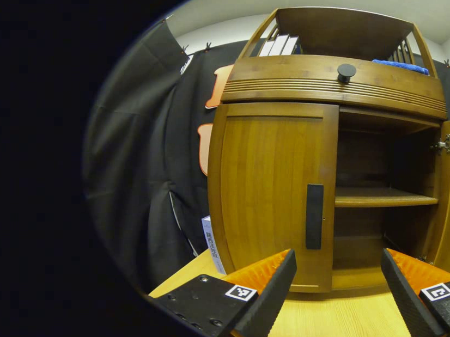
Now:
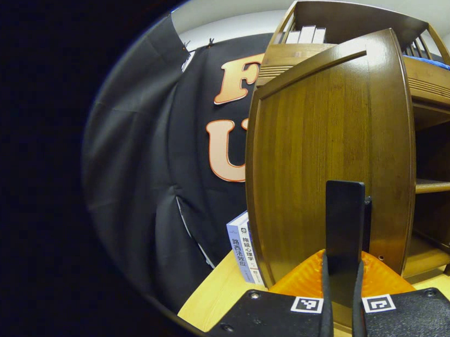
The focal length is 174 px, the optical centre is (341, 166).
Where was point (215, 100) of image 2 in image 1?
[206, 105]
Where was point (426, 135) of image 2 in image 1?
[403, 143]
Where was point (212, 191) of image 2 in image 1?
[201, 189]
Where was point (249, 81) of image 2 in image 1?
hidden
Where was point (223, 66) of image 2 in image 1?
[215, 71]
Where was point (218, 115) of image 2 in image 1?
[208, 118]
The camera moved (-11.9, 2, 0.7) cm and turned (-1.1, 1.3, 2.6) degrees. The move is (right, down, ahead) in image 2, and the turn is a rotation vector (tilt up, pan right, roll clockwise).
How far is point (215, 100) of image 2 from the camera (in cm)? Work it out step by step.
In image 1: (206, 105)
Lens distortion: too large to triangulate
Depth: about 63.3 cm
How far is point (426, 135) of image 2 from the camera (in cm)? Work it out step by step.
In image 1: (403, 143)
Lens distortion: too large to triangulate
Depth: about 60.6 cm
